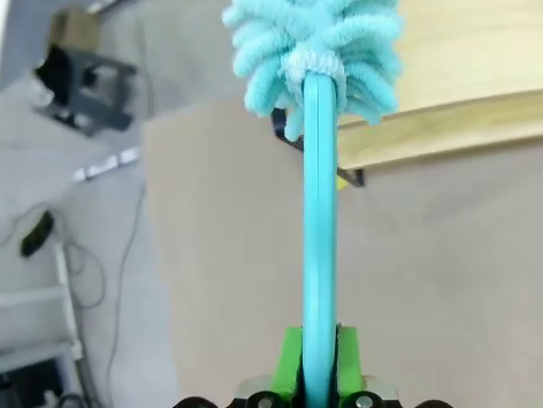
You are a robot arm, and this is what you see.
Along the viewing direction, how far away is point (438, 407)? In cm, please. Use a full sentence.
The depth of point (438, 407) is 9 cm.
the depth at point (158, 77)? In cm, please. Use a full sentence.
The distance between the lens and point (158, 77) is 192 cm.
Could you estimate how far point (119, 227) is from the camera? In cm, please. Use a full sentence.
In camera coordinates, point (119, 227) has a depth of 191 cm.
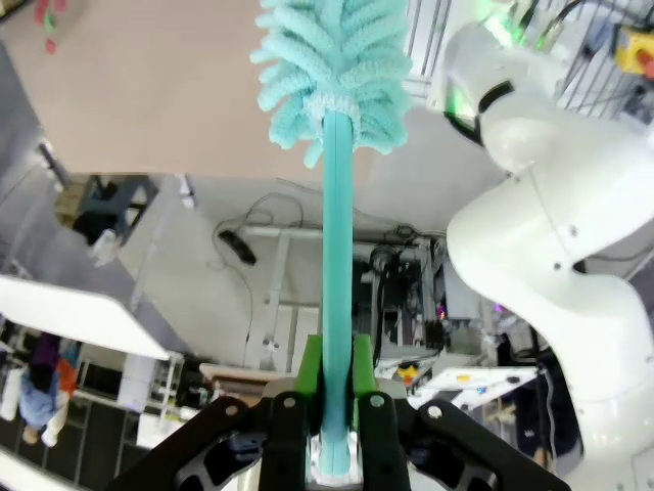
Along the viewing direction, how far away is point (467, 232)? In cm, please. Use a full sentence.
The depth of point (467, 232) is 37 cm.
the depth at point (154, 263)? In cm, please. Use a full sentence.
The distance between the lens and point (154, 263) is 265 cm.
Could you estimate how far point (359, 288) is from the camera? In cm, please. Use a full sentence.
In camera coordinates, point (359, 288) has a depth of 206 cm.
